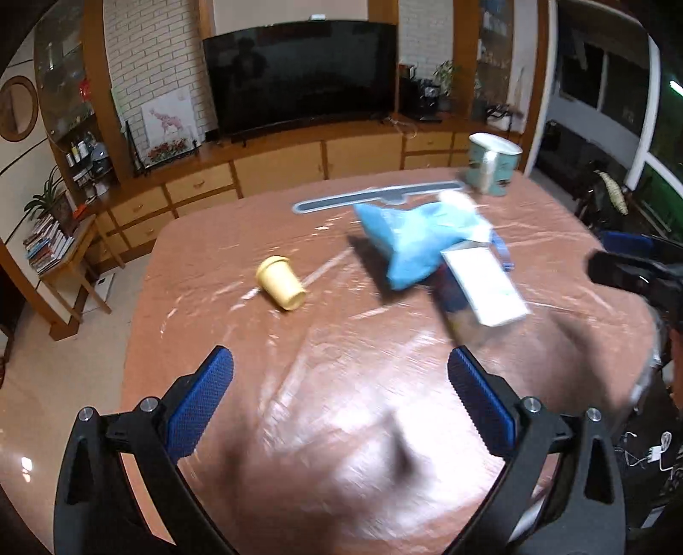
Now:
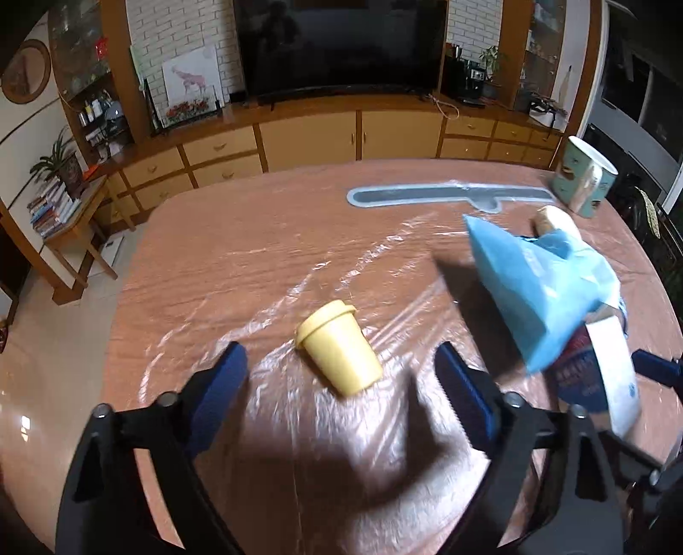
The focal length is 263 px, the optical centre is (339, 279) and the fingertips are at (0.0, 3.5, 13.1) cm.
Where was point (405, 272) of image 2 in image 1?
[327, 246]
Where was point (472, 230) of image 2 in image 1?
[357, 210]
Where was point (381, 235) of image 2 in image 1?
[313, 228]
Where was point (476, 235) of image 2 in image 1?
[359, 212]
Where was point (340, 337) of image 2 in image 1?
[277, 273]
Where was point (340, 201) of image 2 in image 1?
[288, 211]
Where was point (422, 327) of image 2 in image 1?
[335, 273]
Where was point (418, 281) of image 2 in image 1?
[335, 250]
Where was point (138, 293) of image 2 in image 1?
[154, 282]
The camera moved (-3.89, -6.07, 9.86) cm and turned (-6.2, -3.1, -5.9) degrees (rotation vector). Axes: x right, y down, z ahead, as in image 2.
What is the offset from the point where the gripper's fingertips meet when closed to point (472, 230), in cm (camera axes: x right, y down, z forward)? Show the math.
Same point in image 1: (357, 210)
Lens distortion: too large to triangulate
Estimated depth ≈ 14.1 cm
Right of the camera ≈ 8.0 cm
Down from the camera ≈ -2.9 cm
Offset = (right, down, depth) − fingertips = (8.0, -2.9, 14.1) − (0.0, 3.5, 13.1) = (8.0, -6.4, 1.0) cm
Between the fingers? no
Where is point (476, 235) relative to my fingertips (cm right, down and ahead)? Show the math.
Same point in image 1: (359, 212)
Lens distortion: too large to triangulate
Estimated depth ≈ 13.8 cm
Right of the camera ≈ 8.1 cm
Down from the camera ≈ -2.6 cm
Offset = (right, down, depth) − fingertips = (8.1, -2.6, 13.8) − (0.0, 3.5, 13.1) = (8.1, -6.1, 0.7) cm
Between the fingers? no
